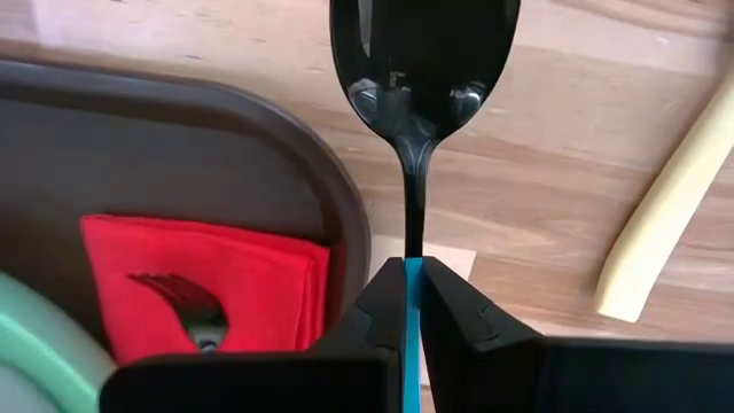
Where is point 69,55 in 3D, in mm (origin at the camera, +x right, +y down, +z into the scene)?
(-125, -63, 152)

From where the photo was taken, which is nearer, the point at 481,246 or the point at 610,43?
the point at 610,43

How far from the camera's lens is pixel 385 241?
17.3 centimetres

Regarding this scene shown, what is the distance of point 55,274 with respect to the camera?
0.641 feet

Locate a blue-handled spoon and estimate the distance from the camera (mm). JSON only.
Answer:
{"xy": [423, 69], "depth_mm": 86}

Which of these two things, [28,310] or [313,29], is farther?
[28,310]

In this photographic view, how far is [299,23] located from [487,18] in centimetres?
8.3

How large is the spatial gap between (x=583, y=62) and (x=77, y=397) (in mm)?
262

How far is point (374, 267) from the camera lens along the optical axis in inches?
7.01

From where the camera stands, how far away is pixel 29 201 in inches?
7.07

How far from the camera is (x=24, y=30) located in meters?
0.149

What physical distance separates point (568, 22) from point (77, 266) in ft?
0.827

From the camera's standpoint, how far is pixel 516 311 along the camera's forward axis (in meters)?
0.181

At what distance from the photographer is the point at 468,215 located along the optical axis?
164 mm

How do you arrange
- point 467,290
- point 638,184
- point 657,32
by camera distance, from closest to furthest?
1. point 467,290
2. point 657,32
3. point 638,184

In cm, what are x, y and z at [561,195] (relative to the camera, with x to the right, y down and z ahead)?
(8.0, -0.5, 15.7)

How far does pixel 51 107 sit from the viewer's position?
0.159m

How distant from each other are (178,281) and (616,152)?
20.3cm
